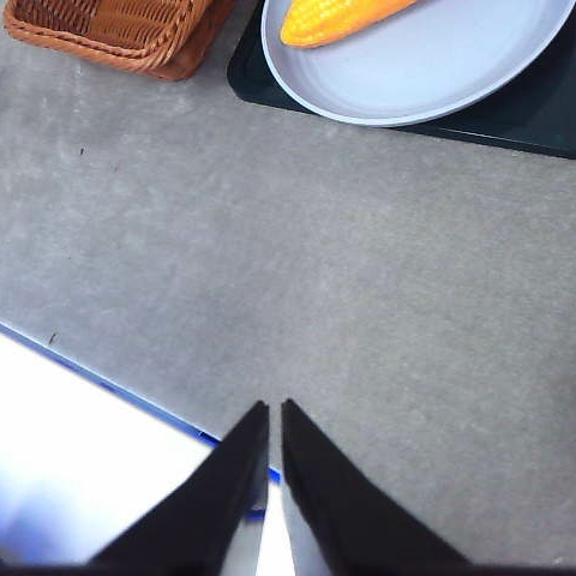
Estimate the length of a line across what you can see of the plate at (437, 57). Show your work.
Actual span ≈ 16.5 cm
Edge pixels: (268, 63), (531, 63)
Apparent span = 531 - 268 = 263 px
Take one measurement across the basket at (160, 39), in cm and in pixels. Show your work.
Actual span ≈ 15.0 cm
Edge pixels: (21, 40), (211, 40)
Apparent span = 211 - 21 = 190 px
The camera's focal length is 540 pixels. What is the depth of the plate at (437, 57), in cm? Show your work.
Depth = focal length · actual span / apparent span = 540 · 16.5 / 263 = 33.9 cm
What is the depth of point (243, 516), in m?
0.081
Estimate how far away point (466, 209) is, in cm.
31.6
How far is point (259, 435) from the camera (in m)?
0.101
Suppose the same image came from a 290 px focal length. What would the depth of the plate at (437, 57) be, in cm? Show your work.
Depth = focal length · actual span / apparent span = 290 · 16.5 / 263 = 18.2 cm
